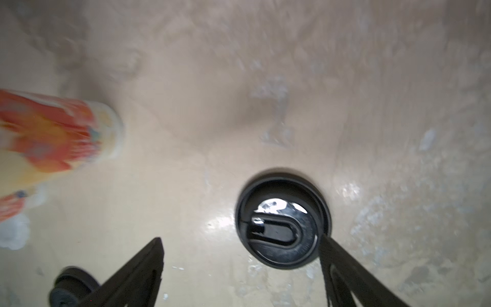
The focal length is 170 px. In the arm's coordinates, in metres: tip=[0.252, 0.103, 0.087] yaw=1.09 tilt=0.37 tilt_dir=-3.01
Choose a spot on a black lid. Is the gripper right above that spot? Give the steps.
Black lid: at (282, 212)
Where the gripper would land: (258, 200)
Offset right in the image: about 0.020 m
Offset up in the image: about -0.009 m
Image right, in the arm's axes = (cos(yaw), sin(yaw)) = (cos(1.09), sin(1.09)) = (0.462, 0.887)
Image up, in the arm's axes = (-sin(yaw), cos(yaw)) = (-0.887, 0.462)
Move = offset right * image right + offset up * image up = 0.020 * (0.462, 0.887) + (-0.009) * (-0.887, 0.462) = (0.017, 0.014) m
Target = tip + move = (0.252, 0.103) + (0.017, 0.014) = (0.269, 0.117) m
Distance to move = sqrt(0.017^2 + 0.014^2) = 0.022 m
Lined up (within 0.02 m)? 0.022 >= 0.02, so no
